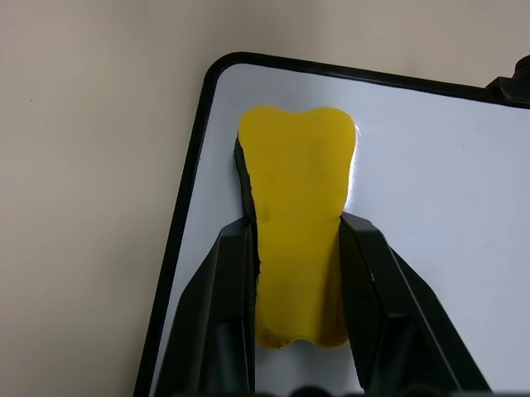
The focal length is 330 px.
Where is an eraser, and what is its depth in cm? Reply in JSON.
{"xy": [297, 198], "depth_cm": 9.5}
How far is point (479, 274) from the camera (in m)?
0.105
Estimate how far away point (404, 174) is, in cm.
11.1
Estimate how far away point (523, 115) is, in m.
0.117
